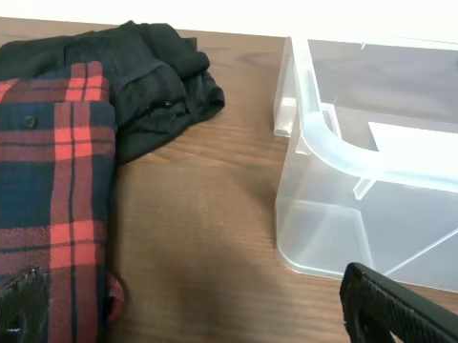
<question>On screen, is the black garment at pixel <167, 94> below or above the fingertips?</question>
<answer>The black garment at pixel <167, 94> appears above the fingertips in the picture.</answer>
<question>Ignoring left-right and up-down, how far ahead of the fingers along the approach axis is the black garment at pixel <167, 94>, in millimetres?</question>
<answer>268 mm.</answer>
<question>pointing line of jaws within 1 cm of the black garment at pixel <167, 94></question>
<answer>no</answer>
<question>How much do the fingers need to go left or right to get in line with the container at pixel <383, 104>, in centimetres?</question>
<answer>Looks like 25.2 cm right.</answer>
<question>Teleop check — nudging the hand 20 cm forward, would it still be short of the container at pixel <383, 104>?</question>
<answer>yes</answer>
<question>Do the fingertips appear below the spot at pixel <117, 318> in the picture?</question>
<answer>No.</answer>
